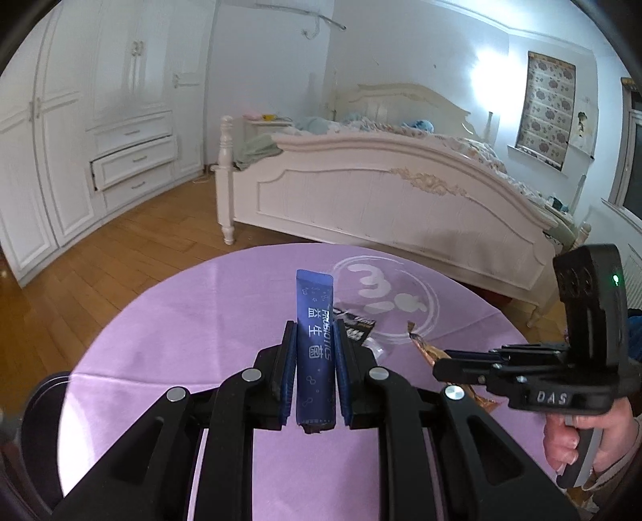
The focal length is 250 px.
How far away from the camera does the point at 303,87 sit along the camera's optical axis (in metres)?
2.419

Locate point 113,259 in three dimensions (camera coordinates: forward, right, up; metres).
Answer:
(1.120, -1.219, 0.050)

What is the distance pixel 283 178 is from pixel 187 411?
112.3 centimetres

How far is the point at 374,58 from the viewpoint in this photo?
6.827ft

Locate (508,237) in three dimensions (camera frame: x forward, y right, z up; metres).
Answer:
(0.887, 0.895, 0.139)

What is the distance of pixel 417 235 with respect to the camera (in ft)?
3.460

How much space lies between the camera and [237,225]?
1552 millimetres

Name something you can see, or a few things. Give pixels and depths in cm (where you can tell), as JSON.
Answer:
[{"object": "white bed", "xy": [401, 188], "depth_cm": 95.3}, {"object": "black wrapper", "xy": [355, 320], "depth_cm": 25.5}, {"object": "gold wrapper", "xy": [423, 344]}, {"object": "purple cloth", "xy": [180, 341], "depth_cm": 21.8}, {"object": "clear scrap", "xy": [375, 348]}]

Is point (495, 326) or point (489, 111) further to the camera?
point (489, 111)

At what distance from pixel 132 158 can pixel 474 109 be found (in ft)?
11.513

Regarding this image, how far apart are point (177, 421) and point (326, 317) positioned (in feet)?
0.294

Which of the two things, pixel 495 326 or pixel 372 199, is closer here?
pixel 495 326

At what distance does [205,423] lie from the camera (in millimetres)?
66

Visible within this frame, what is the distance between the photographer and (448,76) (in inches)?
75.09

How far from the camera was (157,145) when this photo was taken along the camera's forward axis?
1.633 m

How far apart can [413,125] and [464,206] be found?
1.996 metres

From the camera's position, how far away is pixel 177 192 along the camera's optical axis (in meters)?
1.936

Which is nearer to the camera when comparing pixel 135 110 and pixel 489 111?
pixel 135 110
